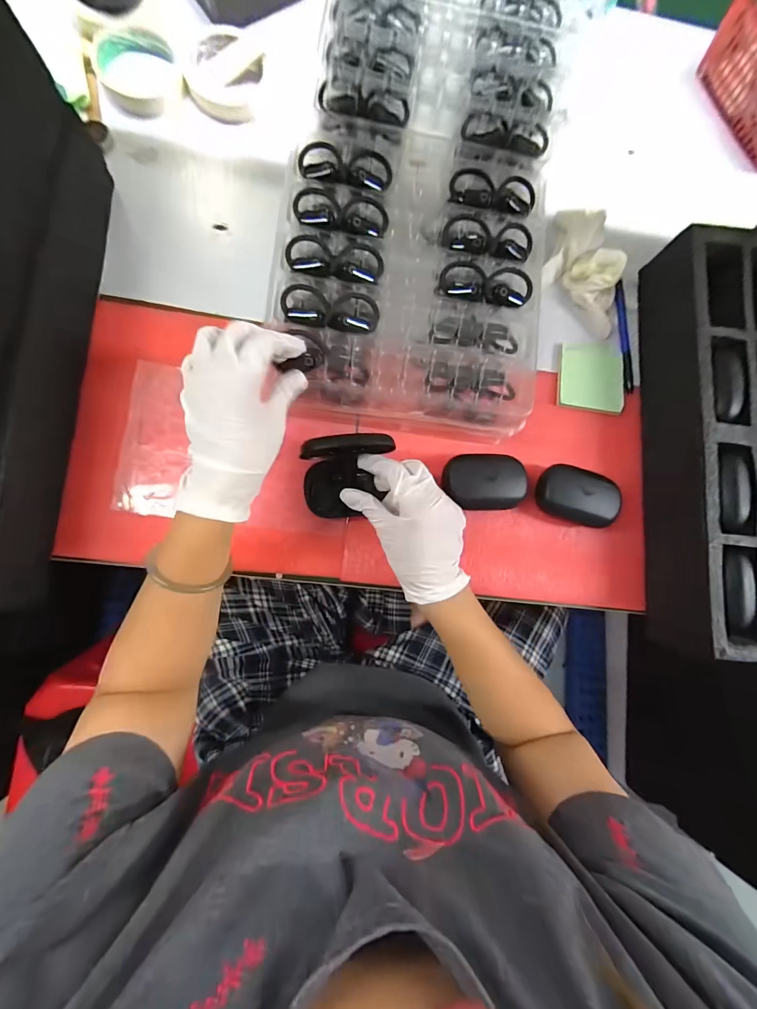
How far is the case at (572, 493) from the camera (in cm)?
41.5
